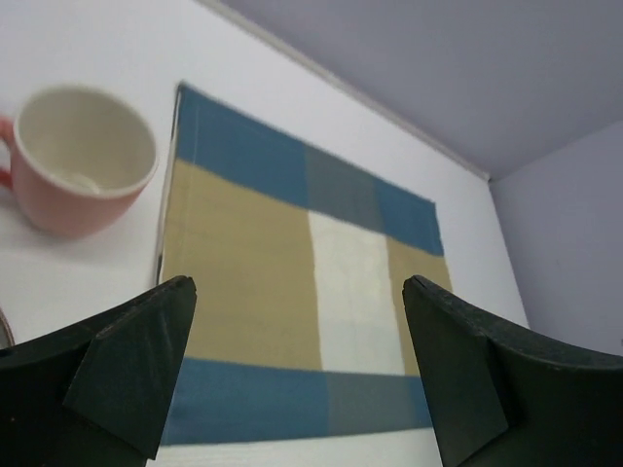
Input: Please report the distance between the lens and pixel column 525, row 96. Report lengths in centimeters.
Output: 72.4 centimeters
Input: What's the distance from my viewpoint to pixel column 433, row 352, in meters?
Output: 0.114 meters
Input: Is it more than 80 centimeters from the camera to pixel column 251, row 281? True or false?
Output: False
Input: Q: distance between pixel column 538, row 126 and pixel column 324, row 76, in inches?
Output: 19.2 inches
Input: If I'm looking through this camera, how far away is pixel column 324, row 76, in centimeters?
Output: 64.2 centimeters
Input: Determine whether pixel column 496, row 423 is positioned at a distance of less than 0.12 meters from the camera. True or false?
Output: True
